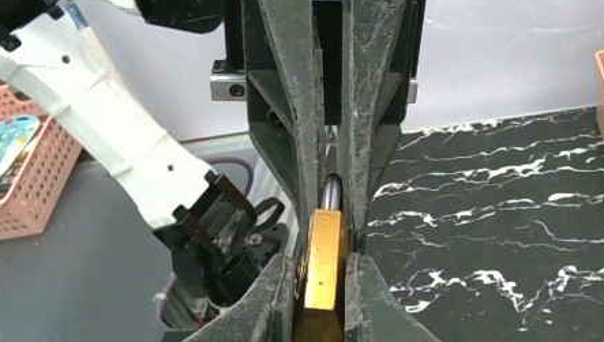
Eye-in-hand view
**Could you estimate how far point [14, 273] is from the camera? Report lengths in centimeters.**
82.0 centimeters.

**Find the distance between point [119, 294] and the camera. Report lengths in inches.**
28.0 inches.

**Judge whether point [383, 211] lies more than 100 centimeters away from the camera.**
No.

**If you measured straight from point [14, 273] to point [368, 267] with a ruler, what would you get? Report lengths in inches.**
31.7 inches.

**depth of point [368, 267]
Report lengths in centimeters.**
13.2 centimeters.

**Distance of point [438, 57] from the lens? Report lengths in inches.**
29.2 inches.

